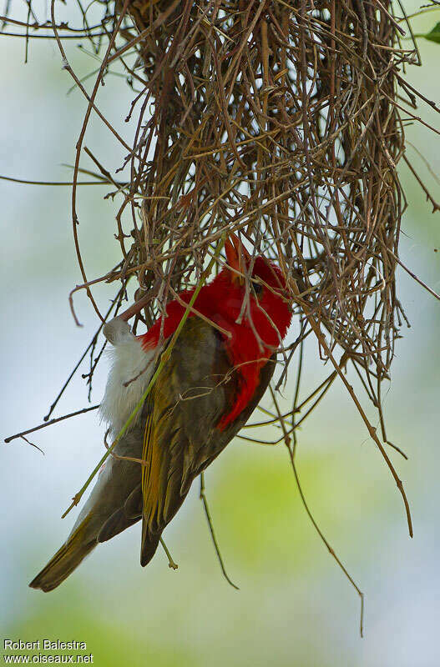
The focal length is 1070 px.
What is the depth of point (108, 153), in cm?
45.1
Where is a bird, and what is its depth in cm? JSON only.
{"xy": [179, 402], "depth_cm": 35.2}
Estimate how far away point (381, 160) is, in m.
0.314
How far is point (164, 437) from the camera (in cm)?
35.2
